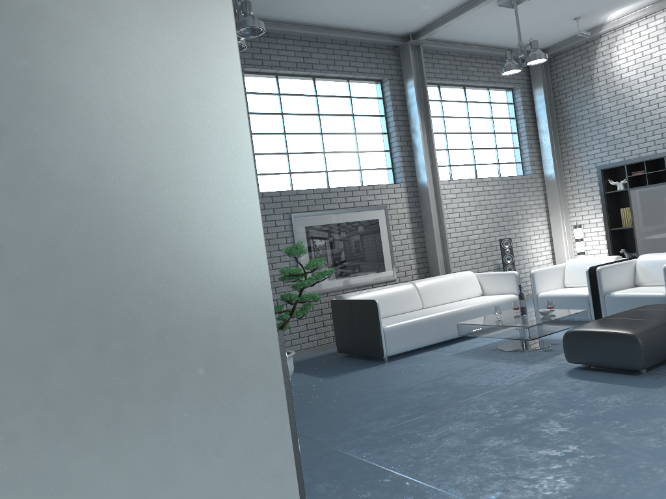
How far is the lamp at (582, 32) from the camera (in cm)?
811.5
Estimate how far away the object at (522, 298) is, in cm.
589.2
